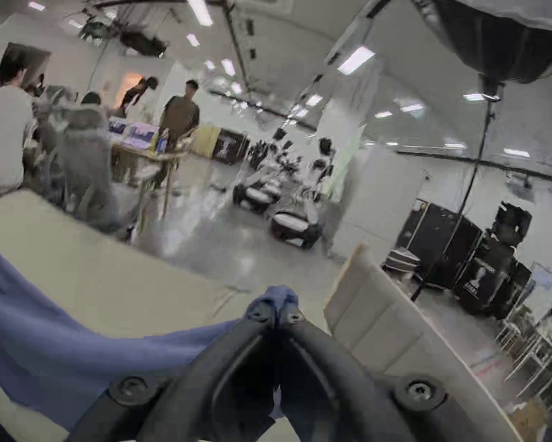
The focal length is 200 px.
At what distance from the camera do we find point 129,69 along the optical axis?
4126 millimetres

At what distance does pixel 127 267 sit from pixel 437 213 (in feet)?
14.263

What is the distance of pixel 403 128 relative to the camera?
5.407 m

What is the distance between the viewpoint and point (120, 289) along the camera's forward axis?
0.577 meters

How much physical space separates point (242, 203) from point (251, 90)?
466.7cm

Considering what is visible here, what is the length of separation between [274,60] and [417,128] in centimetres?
516.0

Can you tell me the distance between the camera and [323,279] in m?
2.219

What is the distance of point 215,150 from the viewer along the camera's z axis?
20.158 feet

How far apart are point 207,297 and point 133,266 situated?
341 mm

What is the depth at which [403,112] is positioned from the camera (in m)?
5.125

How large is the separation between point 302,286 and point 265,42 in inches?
255.28

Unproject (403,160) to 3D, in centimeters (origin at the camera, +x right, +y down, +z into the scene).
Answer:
(180.0, -84.7, 245.3)

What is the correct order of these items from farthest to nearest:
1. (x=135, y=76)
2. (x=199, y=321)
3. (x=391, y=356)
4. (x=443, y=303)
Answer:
(x=135, y=76) > (x=443, y=303) > (x=199, y=321) > (x=391, y=356)

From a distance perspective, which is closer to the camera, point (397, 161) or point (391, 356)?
point (391, 356)

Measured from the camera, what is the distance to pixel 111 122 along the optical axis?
153.1 centimetres

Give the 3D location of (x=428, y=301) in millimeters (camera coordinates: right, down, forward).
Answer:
(2368, 1289, 2473)

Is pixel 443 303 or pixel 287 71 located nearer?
pixel 443 303

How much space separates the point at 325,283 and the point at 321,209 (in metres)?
1.333

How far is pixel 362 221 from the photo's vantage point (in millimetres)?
2769

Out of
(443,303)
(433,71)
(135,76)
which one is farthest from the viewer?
(135,76)

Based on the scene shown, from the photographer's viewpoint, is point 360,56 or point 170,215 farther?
point 360,56

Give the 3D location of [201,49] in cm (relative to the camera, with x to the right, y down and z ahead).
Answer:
(-244.4, -543.0, 476.5)

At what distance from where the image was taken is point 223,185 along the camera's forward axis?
4471 mm
